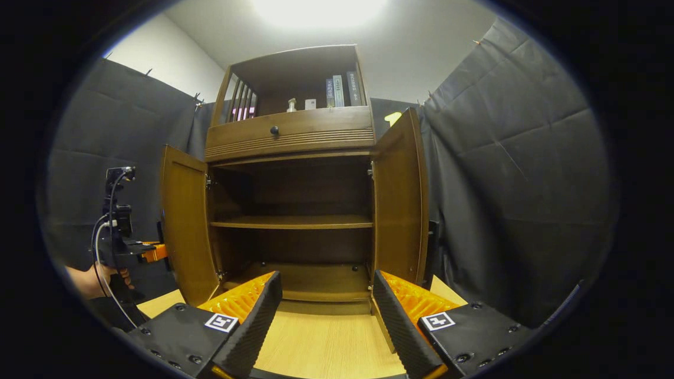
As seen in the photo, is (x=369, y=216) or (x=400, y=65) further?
(x=400, y=65)

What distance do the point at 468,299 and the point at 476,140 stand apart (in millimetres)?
1000

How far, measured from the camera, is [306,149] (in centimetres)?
52.3

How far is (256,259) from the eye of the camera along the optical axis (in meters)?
0.894

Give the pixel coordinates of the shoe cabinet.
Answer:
(293, 220)

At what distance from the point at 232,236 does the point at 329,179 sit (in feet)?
1.828

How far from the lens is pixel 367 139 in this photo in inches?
20.30

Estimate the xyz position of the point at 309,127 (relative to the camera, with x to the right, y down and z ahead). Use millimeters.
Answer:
(-79, -209, 530)

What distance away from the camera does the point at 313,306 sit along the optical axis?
0.576m

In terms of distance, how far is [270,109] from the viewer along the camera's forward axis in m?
0.933

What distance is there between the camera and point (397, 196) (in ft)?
1.079

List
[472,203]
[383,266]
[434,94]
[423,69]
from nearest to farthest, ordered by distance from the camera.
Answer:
[383,266]
[472,203]
[434,94]
[423,69]

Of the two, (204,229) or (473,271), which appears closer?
(204,229)

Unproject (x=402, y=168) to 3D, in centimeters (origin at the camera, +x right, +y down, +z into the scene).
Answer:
(10.7, -3.9, 29.6)

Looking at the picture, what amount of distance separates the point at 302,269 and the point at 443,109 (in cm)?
142.1

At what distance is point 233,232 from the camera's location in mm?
696

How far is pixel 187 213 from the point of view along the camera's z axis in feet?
1.428

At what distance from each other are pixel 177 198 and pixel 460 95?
1441mm
